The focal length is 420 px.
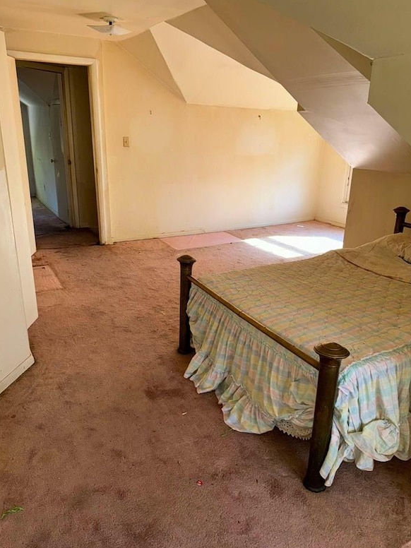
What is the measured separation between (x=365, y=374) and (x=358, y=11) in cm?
125

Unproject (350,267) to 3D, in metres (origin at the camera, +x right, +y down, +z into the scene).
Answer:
(1.00, -0.05, 2.85)

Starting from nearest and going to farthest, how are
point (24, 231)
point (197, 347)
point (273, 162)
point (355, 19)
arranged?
point (355, 19) → point (197, 347) → point (24, 231) → point (273, 162)

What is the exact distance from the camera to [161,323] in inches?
123

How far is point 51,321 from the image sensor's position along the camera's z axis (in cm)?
311

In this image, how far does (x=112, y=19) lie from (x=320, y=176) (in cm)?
406

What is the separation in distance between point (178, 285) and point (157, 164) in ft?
6.52

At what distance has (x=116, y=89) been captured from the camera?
466cm

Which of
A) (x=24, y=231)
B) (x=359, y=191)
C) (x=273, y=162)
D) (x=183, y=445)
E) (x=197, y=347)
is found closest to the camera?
(x=183, y=445)

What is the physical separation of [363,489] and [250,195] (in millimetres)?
4710

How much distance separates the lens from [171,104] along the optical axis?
5031 mm

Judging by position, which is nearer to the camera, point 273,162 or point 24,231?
point 24,231

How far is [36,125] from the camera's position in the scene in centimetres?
718

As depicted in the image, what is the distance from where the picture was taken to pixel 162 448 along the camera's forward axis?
74.9 inches

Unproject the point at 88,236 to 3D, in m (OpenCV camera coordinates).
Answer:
(-1.52, -0.48, 5.45)

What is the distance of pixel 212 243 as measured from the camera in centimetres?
525

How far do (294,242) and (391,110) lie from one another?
4.12 m

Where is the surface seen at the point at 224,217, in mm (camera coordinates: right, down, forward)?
(273, -786, 5848)

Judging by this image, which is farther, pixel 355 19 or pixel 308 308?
pixel 308 308

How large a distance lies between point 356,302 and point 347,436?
0.83 m

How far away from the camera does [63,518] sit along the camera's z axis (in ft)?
5.08

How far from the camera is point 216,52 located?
4380 millimetres

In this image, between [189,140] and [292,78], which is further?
[189,140]
